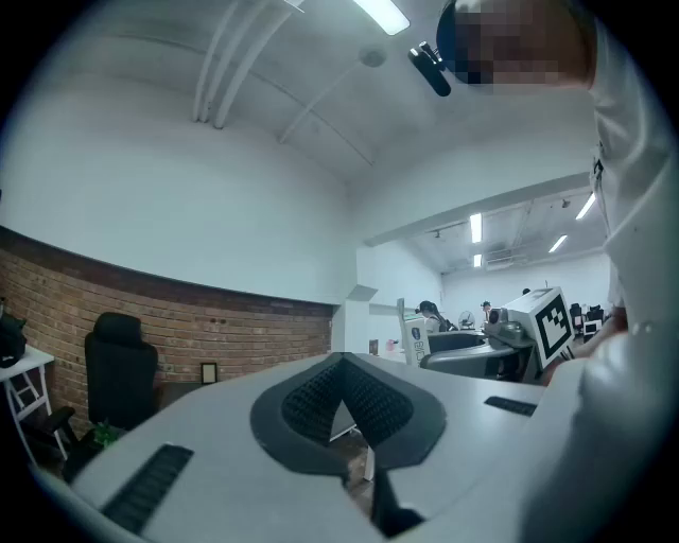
**What's the distance to the point at (357, 143) from the camera position?
A) 1.71 metres
B) 7.64 metres
C) 2.81 metres
D) 4.63 metres**
A) 1.71 metres

**Estimate the distance between the camera and the point at (336, 350).
A) 2.58 metres
B) 0.99 metres
C) 4.17 metres
D) 1.60 metres**
D) 1.60 metres

**How far does the camera sit from the point at (242, 335)?
A) 1.07 metres
B) 2.95 metres
C) 1.78 metres**
A) 1.07 metres

**distance camera the point at (206, 349)
A) 0.52 metres
B) 0.86 metres
C) 1.42 metres**
B) 0.86 metres

**I'd like the distance from the camera to the point at (403, 325).
A) 0.08 metres
B) 0.04 metres
C) 0.16 metres
D) 0.30 metres**
C) 0.16 metres

**From where this photo was taken, how far away is the point at (261, 307)?
A) 0.61 metres
B) 0.15 metres
C) 0.30 metres
D) 1.23 metres**
D) 1.23 metres

